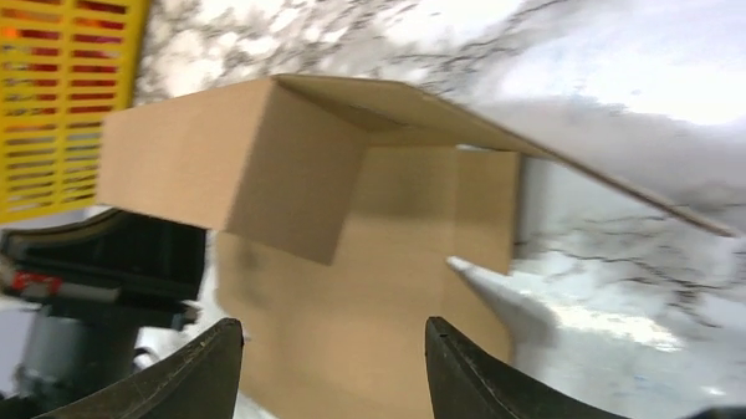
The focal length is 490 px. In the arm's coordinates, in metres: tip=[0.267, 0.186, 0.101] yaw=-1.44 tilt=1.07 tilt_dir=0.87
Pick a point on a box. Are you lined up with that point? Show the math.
Box: at (341, 190)
Where the gripper would land if it went straight down: (496, 289)
Gap right in the image ≈ -0.021 m
Gap up in the image ≈ 0.041 m
Image right, in the arm's axes = (cos(yaw), sin(yaw)) = (cos(-1.44), sin(-1.44)) = (0.130, -0.991)
Image up, in the arm's axes = (-sin(yaw), cos(yaw)) = (0.991, 0.130)
Move = gap right · image right + gap up · image up = -0.021 · (0.130, -0.991) + 0.041 · (0.991, 0.130) = (0.038, 0.026) m
Goal = tip + move = (0.267, 0.186) + (0.038, 0.026) = (0.305, 0.212) m
Distance to move = √(0.038² + 0.026²) = 0.046 m
Lined up (within 0.02 m)? 0.046 ≥ 0.02, so no
